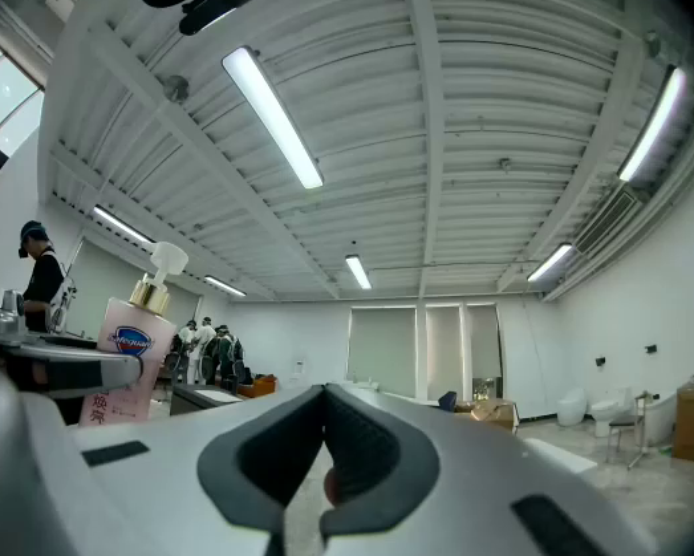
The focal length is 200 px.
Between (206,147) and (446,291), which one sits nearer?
(206,147)

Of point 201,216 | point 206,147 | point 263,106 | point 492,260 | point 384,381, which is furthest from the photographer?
point 384,381

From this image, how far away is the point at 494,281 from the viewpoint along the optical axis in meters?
4.080

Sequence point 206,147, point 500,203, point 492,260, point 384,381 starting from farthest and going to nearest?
point 384,381
point 492,260
point 500,203
point 206,147

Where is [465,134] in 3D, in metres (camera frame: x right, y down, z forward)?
(1.069, -1.274, 1.479)

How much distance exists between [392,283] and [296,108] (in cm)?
376.0

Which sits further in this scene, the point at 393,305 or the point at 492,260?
the point at 393,305

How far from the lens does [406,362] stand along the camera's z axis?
4.352 m

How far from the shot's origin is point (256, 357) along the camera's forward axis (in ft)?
16.912

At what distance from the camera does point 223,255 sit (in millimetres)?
3678

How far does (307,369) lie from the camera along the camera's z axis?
4716mm

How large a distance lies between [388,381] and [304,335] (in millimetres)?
2415

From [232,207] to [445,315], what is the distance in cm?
480.1

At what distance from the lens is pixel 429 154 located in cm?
160.7

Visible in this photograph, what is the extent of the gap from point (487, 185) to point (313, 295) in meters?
4.464

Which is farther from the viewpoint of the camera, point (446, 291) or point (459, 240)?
point (446, 291)

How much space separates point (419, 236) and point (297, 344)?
3982 mm

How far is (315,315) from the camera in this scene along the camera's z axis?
5.310 m

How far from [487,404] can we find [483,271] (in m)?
2.448

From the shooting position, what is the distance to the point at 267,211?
2418 mm

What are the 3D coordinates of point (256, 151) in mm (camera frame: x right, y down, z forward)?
(-867, -1271, 1711)

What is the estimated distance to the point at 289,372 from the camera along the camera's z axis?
4649mm

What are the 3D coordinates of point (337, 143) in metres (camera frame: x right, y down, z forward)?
(-0.065, -1.244, 1.688)
